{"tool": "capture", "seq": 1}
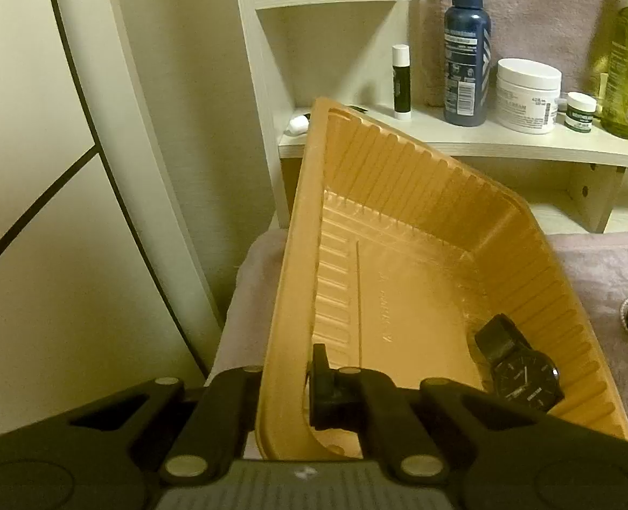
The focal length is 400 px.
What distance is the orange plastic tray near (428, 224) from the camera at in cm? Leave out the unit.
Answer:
33.3
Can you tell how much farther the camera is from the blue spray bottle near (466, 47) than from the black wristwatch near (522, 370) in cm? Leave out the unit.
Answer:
7.0
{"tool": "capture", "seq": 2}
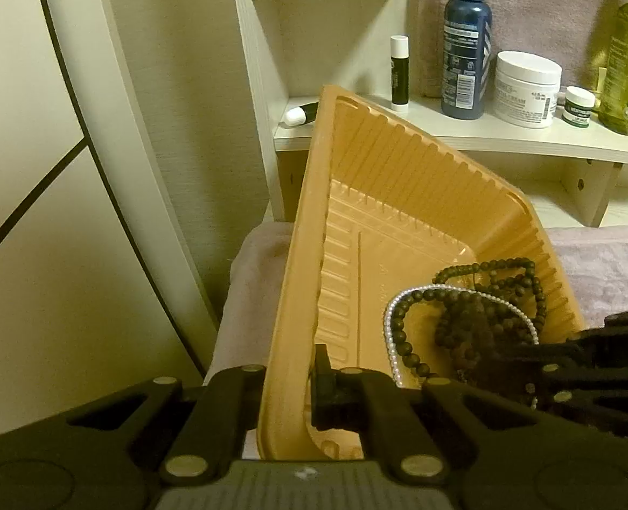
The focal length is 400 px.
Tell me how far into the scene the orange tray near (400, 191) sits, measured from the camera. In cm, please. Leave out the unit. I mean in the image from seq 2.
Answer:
31.1
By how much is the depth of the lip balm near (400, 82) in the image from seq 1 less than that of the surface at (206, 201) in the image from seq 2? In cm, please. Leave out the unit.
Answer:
14.6
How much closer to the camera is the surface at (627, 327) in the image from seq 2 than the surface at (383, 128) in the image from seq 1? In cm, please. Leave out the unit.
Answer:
15.0
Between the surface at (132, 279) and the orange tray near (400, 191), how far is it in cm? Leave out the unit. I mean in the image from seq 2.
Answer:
33.3
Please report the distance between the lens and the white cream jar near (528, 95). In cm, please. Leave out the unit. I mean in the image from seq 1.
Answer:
29.0
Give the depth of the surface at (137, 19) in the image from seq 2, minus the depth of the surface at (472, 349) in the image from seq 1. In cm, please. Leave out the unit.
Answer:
6.2
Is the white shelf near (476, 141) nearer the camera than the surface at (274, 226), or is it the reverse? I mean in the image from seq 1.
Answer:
white shelf near (476, 141)
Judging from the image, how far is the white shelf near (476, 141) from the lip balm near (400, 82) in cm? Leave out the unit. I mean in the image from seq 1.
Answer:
8.5
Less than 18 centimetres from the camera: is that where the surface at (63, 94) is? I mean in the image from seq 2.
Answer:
Nope.
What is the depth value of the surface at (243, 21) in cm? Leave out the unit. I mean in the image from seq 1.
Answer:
25.8
